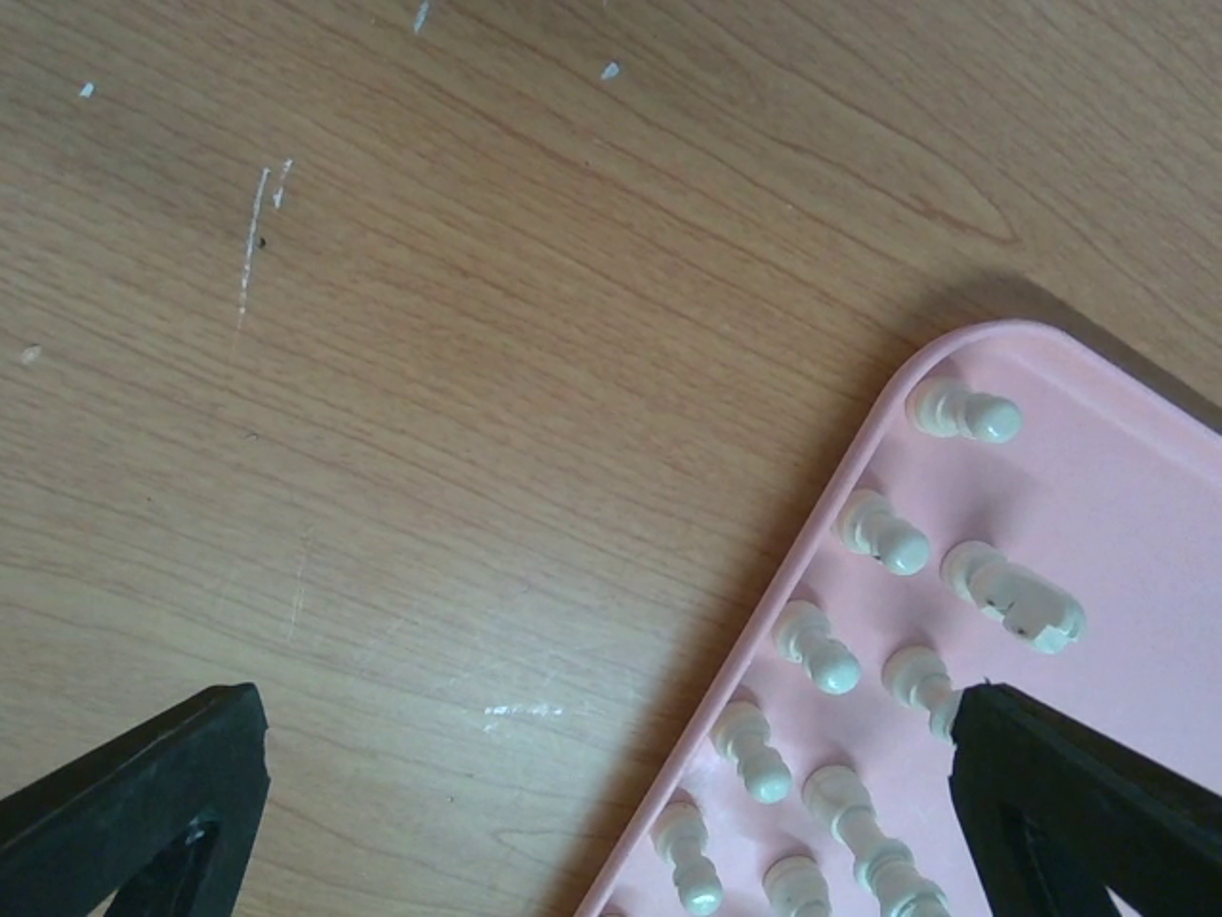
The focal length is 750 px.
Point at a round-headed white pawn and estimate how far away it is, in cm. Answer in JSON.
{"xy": [944, 409], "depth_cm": 17.8}
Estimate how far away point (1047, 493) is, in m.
0.205
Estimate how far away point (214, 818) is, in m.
0.084
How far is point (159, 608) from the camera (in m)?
0.174
